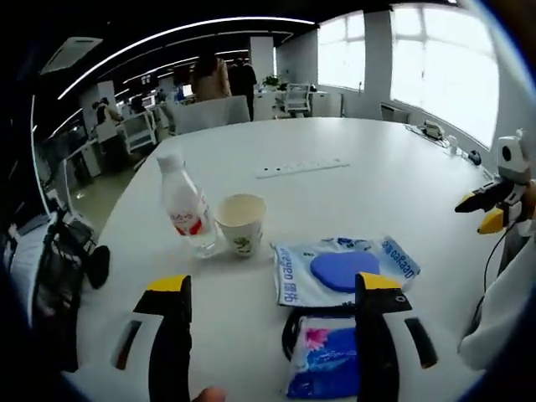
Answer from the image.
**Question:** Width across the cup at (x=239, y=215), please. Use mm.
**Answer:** 64 mm

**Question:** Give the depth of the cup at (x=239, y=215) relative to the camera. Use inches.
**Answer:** 10.3 in

